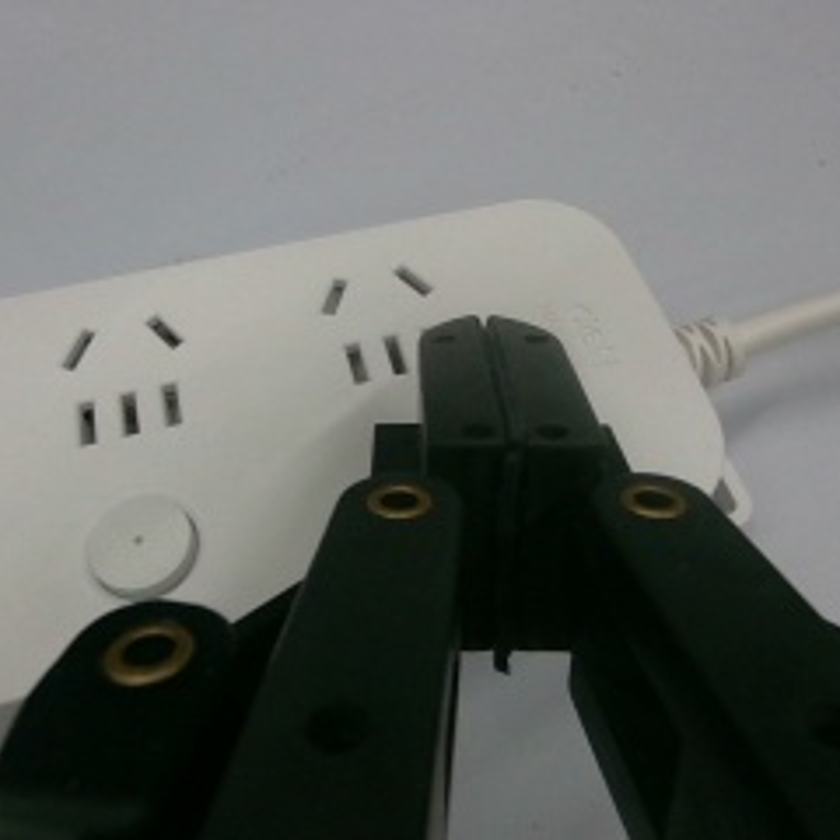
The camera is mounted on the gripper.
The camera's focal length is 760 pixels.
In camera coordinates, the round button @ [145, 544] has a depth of 10.6 cm.
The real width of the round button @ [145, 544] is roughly 1.5 cm.
